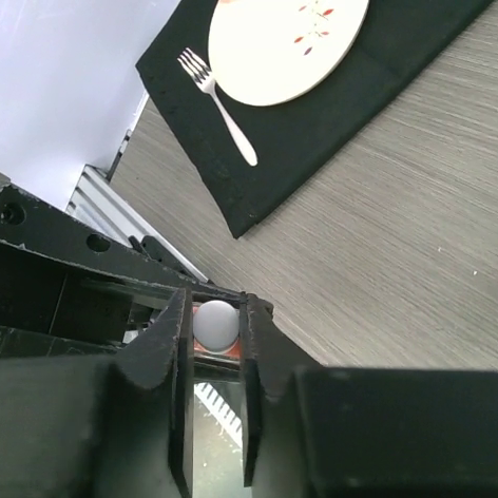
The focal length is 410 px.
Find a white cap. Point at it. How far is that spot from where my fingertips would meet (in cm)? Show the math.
Where the fingertips would meet: at (220, 302), depth ≈ 14.9 cm
White cap: at (216, 317), depth ≈ 12.8 cm
Ahead = object depth − fingertip depth = 12.8 − 14.9 = -2.1 cm
Right of the fingertips ≈ -0.1 cm
Down from the fingertips ≈ 0.2 cm
Straight-line distance = √(ahead² + right² + down²) = √((-2.1)² + (-0.1)² + 0.2²) = 2.1 cm
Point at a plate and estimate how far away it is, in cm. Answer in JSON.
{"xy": [272, 48], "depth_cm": 47.4}
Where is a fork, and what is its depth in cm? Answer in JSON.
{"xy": [192, 63], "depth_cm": 55.4}
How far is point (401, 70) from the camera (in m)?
0.387
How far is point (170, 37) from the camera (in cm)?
58.7
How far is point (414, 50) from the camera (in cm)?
38.1
